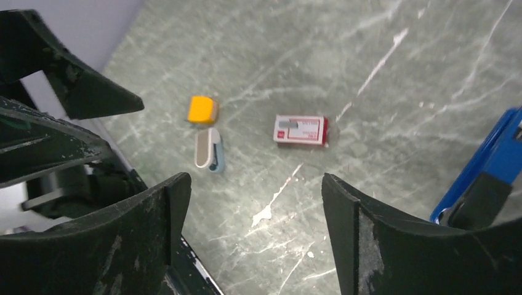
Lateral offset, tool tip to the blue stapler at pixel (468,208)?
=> right 182 millimeters
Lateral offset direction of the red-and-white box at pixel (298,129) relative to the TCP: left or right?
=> right
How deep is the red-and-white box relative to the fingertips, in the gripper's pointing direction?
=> about 166 millimeters
